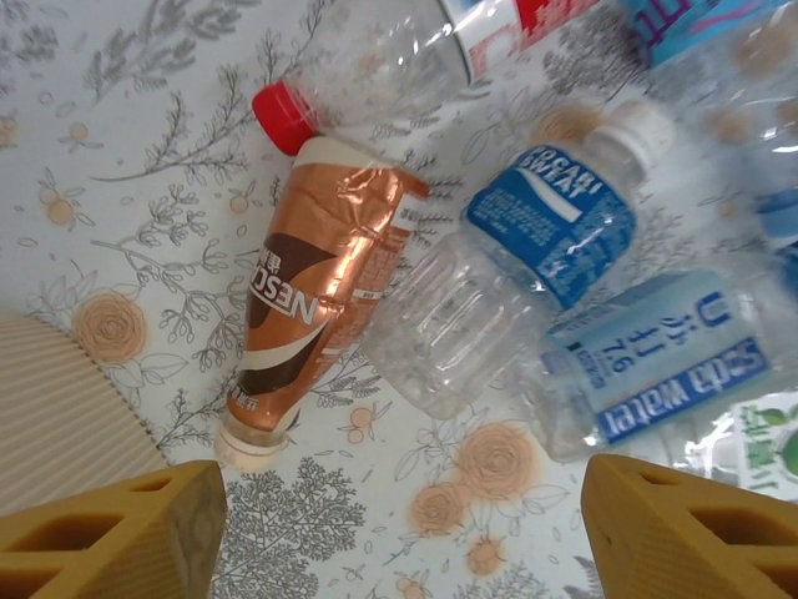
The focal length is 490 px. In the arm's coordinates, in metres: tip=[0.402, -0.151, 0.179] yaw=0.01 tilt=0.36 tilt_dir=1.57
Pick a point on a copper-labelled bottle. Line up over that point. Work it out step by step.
Copper-labelled bottle: at (317, 312)
Going straight down, the gripper lands at: (402, 355)
Error right in the image: about -0.035 m
Error up in the image: about 0.021 m
Image right, in the arm's axes = (cos(yaw), sin(yaw)) = (cos(0.01), sin(0.01)) = (1.000, 0.010)
Image up, in the arm's axes = (-sin(yaw), cos(yaw)) = (-0.010, 1.000)
Move = error right * image right + error up * image up = -0.035 * (1.000, 0.010) + 0.021 * (-0.010, 1.000) = (-0.035, 0.021) m
Goal = tip + move = (0.402, -0.151) + (-0.035, 0.021) = (0.367, -0.130) m
Distance to move = sqrt((-0.035)^2 + 0.021^2) = 0.041 m
Lined up to begin with (within 0.02 m)? 0.041 >= 0.02, so no
